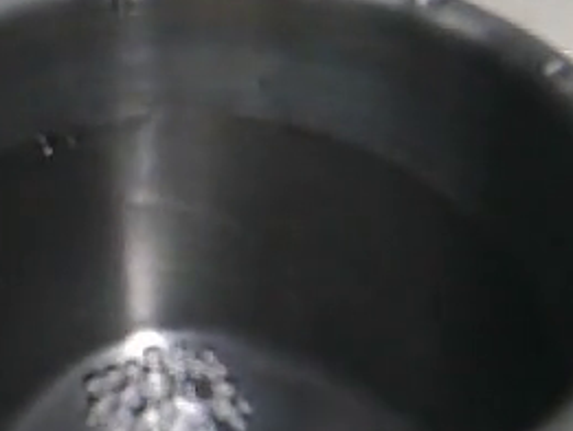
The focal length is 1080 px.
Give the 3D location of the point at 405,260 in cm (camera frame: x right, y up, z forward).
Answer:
(1.3, -0.5, 12.3)

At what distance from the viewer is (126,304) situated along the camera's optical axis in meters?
0.13

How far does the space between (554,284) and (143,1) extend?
0.164ft

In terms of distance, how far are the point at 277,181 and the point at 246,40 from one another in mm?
18

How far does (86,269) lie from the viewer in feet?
0.42

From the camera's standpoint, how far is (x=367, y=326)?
0.423ft

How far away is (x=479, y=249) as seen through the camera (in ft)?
0.38

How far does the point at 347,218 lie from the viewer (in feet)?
0.41

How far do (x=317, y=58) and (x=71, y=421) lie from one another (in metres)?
0.05

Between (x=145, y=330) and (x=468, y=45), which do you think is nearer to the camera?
(x=468, y=45)

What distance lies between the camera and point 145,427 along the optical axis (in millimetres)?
127

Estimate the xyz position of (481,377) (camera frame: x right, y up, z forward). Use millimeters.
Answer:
(20, -16, 118)

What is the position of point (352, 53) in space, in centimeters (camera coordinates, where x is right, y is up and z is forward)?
(0.7, 1.7, 11.5)

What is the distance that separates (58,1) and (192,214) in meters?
0.03

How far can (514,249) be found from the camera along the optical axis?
0.362 ft

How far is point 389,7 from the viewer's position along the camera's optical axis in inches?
4.37

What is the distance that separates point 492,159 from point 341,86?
18 millimetres

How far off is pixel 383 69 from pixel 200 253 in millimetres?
33

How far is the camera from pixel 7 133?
0.378ft
